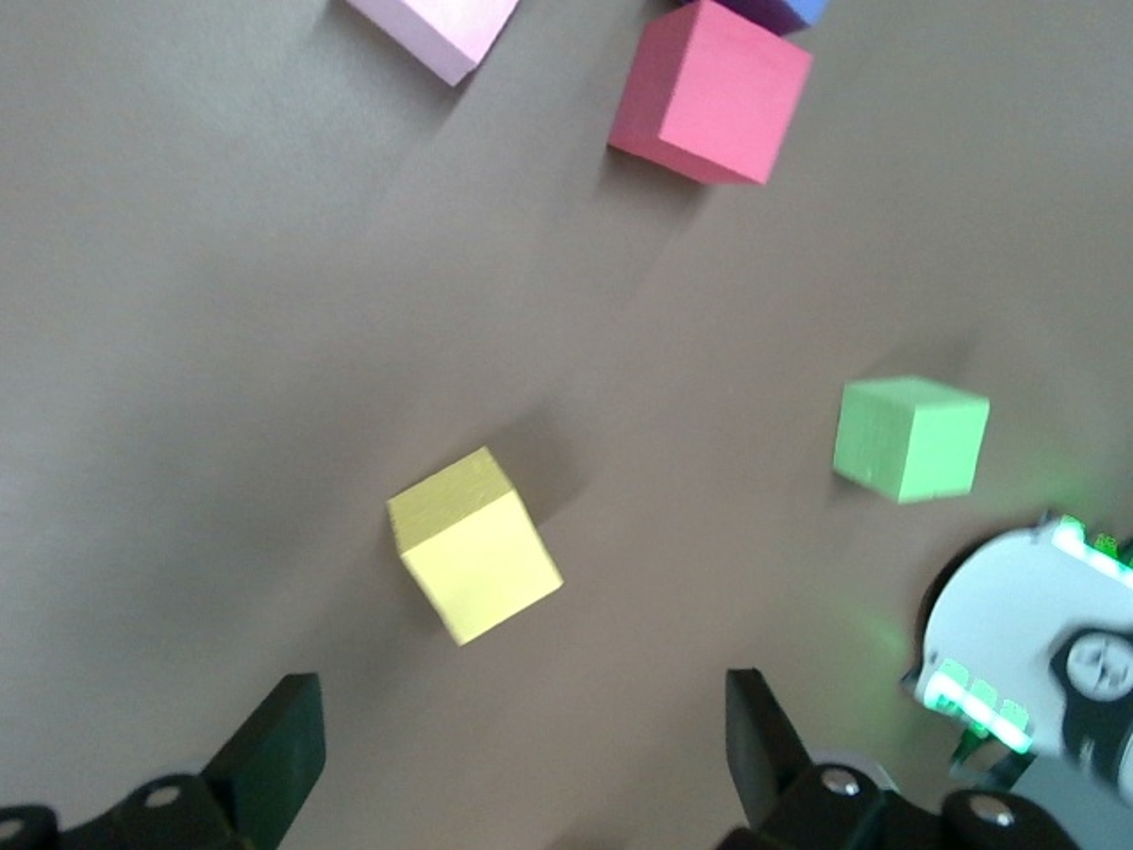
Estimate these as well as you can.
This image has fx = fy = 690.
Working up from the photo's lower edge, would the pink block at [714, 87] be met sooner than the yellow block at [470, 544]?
no

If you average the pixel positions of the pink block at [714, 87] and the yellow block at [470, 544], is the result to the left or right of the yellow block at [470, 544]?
right

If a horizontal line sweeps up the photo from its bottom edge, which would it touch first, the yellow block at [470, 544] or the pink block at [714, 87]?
the yellow block

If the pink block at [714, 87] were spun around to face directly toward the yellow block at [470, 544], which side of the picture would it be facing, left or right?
left

